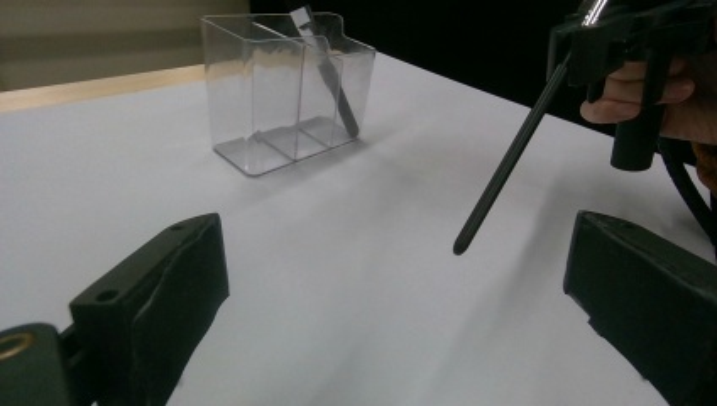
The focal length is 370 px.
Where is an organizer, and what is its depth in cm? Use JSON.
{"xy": [288, 80], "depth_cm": 25.1}
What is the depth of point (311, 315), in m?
0.19
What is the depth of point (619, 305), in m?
0.08
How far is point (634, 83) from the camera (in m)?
0.22
